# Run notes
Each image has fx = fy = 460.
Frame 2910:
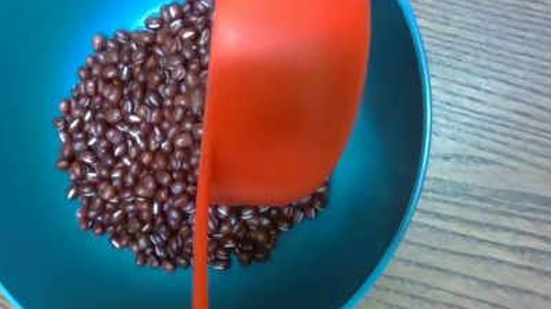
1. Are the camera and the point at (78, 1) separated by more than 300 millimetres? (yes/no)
no
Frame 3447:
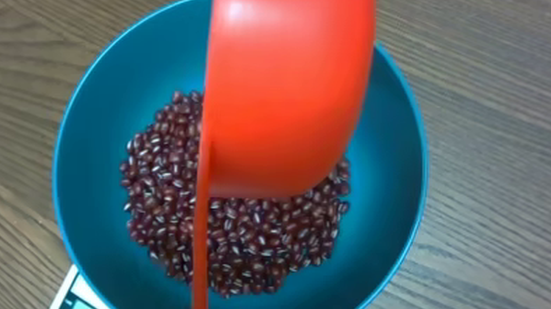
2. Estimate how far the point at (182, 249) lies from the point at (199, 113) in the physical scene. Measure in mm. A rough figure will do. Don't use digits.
seventy-eight millimetres
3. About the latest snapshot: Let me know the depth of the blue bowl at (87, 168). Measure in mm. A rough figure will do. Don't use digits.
two hundred twenty-two millimetres
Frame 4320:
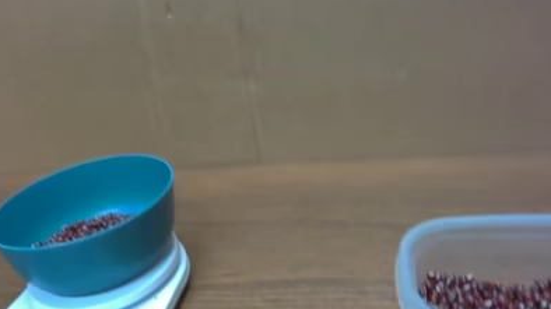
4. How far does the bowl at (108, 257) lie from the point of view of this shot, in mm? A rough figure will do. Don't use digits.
three hundred thirty-five millimetres
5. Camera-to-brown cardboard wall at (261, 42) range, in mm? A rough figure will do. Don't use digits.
six hundred three millimetres
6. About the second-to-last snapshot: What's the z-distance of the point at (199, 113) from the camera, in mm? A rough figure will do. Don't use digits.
two hundred sixty millimetres
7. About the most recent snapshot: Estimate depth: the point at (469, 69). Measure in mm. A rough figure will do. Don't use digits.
five hundred sixty-eight millimetres
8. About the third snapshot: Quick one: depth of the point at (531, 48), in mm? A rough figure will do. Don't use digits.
five hundred forty-nine millimetres
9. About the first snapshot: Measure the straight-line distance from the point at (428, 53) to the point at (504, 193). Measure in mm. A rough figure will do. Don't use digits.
seventy-six millimetres
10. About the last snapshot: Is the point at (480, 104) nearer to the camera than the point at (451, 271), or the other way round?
the point at (451, 271)
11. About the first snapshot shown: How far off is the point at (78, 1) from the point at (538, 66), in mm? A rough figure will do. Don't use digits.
two hundred nine millimetres
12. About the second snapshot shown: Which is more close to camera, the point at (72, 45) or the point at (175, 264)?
the point at (175, 264)
